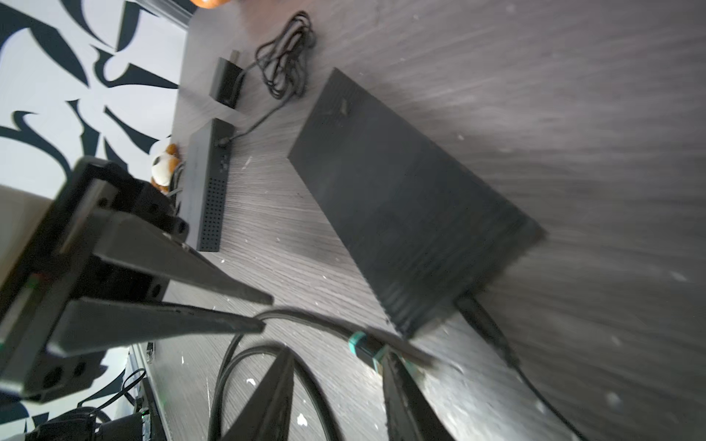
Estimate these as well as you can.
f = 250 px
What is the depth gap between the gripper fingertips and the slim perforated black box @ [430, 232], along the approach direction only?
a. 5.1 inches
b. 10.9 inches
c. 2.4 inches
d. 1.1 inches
d
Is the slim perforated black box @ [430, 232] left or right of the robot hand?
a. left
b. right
b
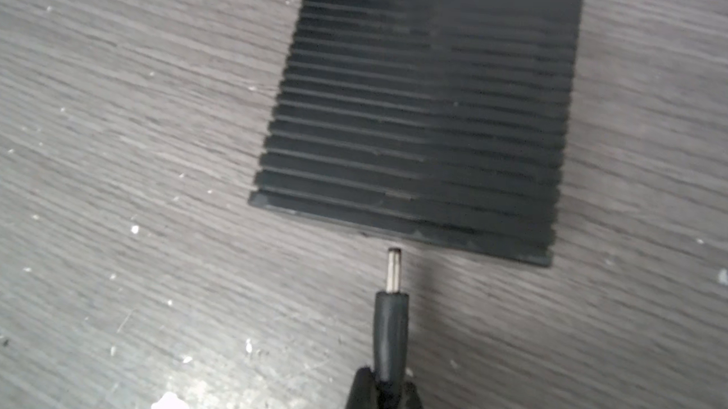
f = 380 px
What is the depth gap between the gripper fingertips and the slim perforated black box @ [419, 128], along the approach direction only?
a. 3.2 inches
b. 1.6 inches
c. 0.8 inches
b
